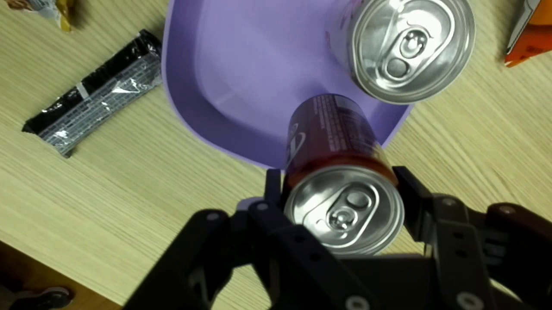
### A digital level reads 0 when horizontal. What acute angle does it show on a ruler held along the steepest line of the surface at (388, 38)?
5°

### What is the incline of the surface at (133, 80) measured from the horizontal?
7°

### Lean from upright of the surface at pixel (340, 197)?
85°

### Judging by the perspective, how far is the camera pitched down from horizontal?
63°

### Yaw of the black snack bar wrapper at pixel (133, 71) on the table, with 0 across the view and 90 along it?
33°

